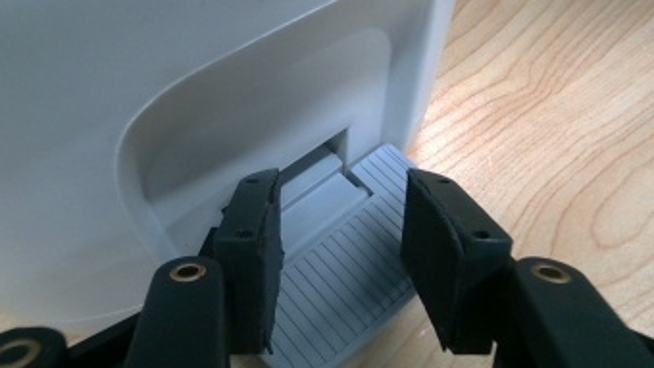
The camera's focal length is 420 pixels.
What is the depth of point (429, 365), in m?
0.105
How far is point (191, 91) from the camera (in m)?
0.064
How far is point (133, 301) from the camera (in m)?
0.083
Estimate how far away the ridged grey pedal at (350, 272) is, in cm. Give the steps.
Actual size ≈ 2.5 cm
Edge pixels: (312, 244), (399, 307)
Apparent size = √((399 - 312)² + (307 - 244)²) = 107 px
Distance = focal length · actual size / apparent size = 420 · 2.5 / 107 = 9.8 cm
